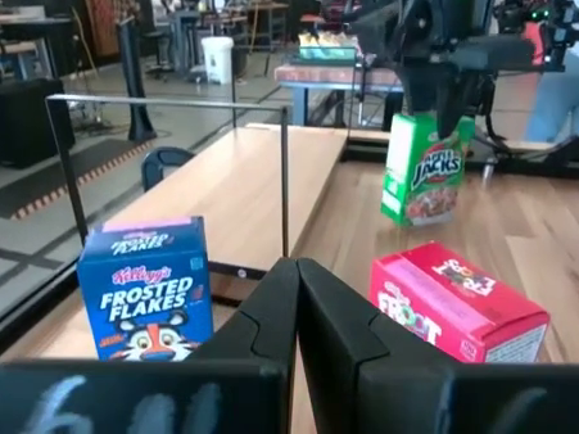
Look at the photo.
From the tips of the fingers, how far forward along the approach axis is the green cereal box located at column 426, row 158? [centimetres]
33.7 centimetres
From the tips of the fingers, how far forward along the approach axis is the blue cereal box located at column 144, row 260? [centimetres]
11.0 centimetres
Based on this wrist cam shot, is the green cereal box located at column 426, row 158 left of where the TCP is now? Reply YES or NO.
NO
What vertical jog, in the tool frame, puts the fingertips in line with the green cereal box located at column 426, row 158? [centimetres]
down 4.8 centimetres
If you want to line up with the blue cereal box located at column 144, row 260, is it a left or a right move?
left
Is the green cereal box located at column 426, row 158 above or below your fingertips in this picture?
above
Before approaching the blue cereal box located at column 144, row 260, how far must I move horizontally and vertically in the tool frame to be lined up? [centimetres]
left 7.6 centimetres; down 5.1 centimetres
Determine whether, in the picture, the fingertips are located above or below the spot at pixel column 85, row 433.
above
